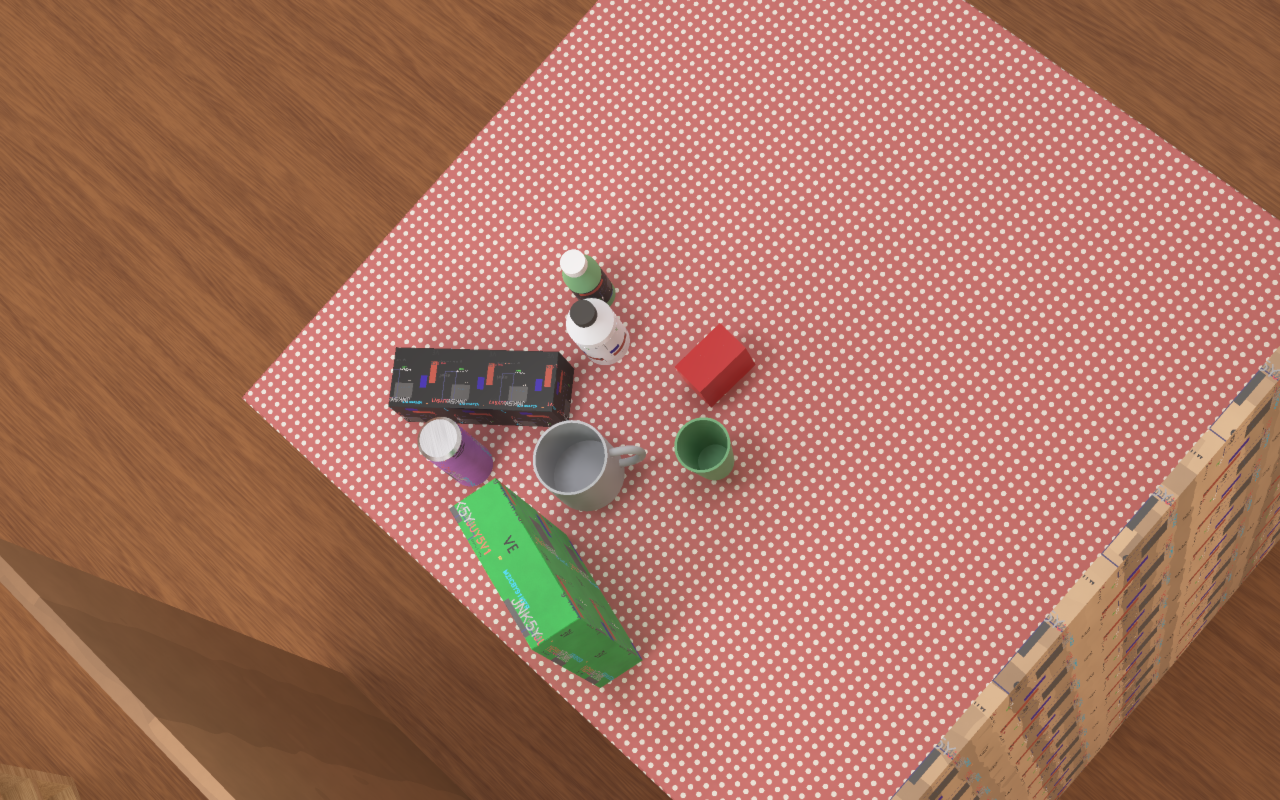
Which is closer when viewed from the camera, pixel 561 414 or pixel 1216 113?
pixel 561 414

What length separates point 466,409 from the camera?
240.3cm

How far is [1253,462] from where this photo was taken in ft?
7.19

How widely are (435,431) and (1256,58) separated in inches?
67.01

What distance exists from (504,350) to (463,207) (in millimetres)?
241

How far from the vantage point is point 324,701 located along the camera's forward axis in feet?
10.00

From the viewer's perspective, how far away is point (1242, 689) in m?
3.07

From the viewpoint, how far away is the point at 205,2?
381.8cm

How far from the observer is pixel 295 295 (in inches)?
142.14

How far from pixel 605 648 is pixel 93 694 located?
1.57m

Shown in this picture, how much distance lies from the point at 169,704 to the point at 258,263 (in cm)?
148.0

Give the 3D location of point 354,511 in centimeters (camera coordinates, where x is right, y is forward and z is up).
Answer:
(-48.7, 347.4, -19.0)

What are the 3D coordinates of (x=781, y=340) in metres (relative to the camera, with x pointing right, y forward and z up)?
(0.168, 2.414, 0.071)

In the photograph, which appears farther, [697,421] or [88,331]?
[88,331]

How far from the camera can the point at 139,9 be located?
12.622ft

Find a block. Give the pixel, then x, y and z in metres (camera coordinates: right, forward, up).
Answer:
(715, 365), at (0.087, 2.351, 0.040)

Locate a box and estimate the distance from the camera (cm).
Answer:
(481, 386), 240.4 cm

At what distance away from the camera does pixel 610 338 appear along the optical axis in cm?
238.6

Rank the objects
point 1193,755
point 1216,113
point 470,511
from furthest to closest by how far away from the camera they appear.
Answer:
1. point 1216,113
2. point 1193,755
3. point 470,511
